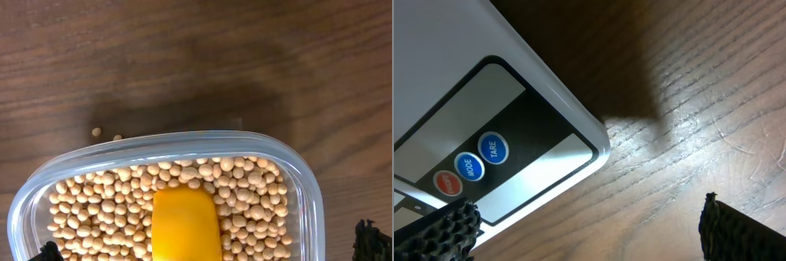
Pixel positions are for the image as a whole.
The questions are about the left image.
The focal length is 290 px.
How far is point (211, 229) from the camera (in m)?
0.16
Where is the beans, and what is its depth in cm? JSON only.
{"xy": [86, 233], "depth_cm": 16.5}
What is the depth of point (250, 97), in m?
0.20
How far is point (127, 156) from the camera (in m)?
0.14
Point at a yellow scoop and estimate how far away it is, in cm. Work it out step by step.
Location: (184, 240)
Opposite edges: (152, 252), (221, 251)
Apparent size = √((221 − 152)² + (252 − 251)²) = 69 px
Physical size ≈ 3.9 cm
Depth = focal length × physical size ÷ apparent size = 290 × 3.9 ÷ 69 = 16.4 cm
